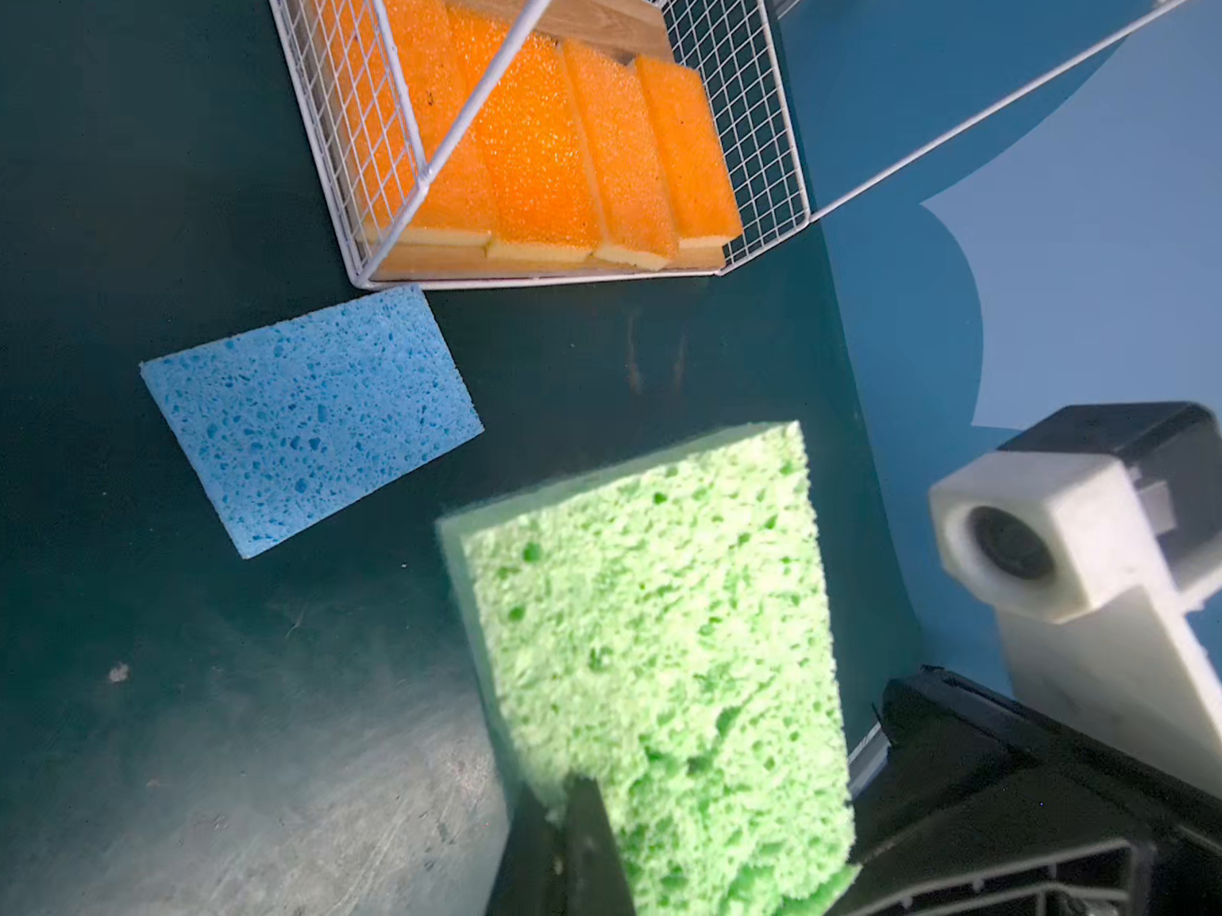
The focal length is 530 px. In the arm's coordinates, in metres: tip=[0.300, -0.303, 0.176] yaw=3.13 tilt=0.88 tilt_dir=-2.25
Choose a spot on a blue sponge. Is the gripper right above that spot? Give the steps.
Blue sponge: at (306, 417)
Where the gripper would land: (318, 676)
Error right in the picture ≈ -0.015 m
Error up in the picture ≈ 0.098 m
Picture right, in the arm's axes = (cos(yaw), sin(yaw)) = (cos(3.13), sin(3.13)) = (-1.000, 0.012)
Picture up, in the arm's axes = (-sin(yaw), cos(yaw)) = (-0.012, -1.000)
Move = error right × picture right + error up × picture up = -0.015 × (-1.000, 0.012) + 0.098 × (-0.012, -1.000) = (0.014, -0.098) m
Target = tip + move = (0.300, -0.303) + (0.014, -0.098) = (0.314, -0.401) m
Distance to move = √(0.014² + (-0.098)²) = 0.099 m
Lined up (within 0.02 m)? 0.099 ≥ 0.02, so no
